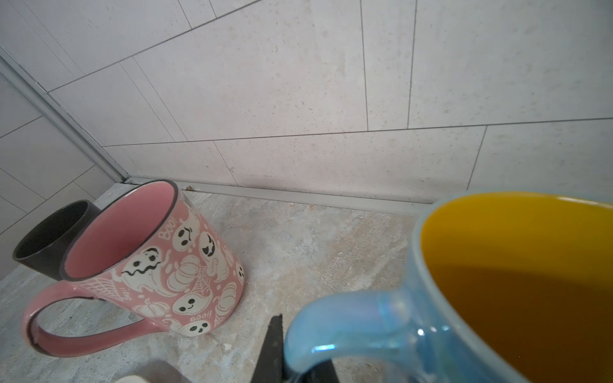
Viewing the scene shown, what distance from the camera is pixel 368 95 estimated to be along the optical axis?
0.644 ft

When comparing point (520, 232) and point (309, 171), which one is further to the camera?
point (309, 171)

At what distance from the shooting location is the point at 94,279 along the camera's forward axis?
128 mm

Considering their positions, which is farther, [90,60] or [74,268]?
[90,60]

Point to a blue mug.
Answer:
(497, 282)

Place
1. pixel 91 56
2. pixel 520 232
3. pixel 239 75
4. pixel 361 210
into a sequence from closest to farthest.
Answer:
pixel 520 232 < pixel 239 75 < pixel 361 210 < pixel 91 56

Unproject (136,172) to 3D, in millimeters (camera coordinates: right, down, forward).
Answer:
(-386, -68, 514)

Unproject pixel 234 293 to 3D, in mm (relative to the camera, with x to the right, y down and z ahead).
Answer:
(-62, 83, 213)

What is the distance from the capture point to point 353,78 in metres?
0.19

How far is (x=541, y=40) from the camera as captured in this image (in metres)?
0.14

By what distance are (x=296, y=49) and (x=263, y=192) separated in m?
0.20

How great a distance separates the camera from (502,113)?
0.17m

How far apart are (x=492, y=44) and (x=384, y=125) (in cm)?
8.5

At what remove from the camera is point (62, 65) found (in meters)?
0.35

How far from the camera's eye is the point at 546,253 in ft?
0.25

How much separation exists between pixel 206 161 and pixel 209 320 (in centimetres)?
24.7

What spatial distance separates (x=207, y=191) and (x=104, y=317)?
8.42 inches

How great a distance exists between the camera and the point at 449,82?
0.17m
